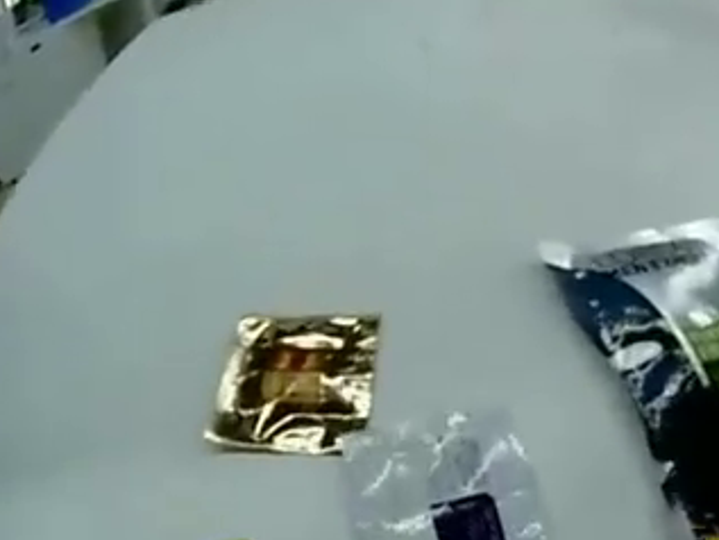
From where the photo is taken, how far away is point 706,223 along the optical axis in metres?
0.215

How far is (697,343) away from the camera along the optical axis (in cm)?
16.0

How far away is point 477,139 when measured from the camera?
0.961 feet

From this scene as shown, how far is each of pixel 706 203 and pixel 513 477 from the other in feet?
0.684

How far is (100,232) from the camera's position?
0.294 m

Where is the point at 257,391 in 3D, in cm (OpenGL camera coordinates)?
(-4.2, -4.7, -18.6)

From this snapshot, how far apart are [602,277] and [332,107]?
0.240 metres

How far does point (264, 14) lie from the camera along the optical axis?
0.639 metres

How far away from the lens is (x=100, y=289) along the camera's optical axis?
0.252 m

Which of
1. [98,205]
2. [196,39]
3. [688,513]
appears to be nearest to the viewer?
[688,513]

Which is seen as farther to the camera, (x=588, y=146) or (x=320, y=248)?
(x=588, y=146)

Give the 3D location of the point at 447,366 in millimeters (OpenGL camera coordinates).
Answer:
(34, -37, -180)

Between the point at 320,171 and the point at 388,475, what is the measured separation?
0.624ft

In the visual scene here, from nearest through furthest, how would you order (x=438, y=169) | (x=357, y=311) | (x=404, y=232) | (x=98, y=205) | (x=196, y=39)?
1. (x=357, y=311)
2. (x=404, y=232)
3. (x=438, y=169)
4. (x=98, y=205)
5. (x=196, y=39)

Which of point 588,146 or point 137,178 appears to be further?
point 137,178

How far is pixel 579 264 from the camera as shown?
202 mm

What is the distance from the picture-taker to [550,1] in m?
0.562

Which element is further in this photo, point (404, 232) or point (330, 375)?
point (404, 232)

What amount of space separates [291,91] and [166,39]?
43.7 cm

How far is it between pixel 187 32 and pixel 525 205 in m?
0.658

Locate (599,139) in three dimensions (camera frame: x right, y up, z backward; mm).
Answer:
(153, 92, -282)

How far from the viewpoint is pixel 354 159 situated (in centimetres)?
29.3

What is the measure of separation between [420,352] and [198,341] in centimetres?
10.2
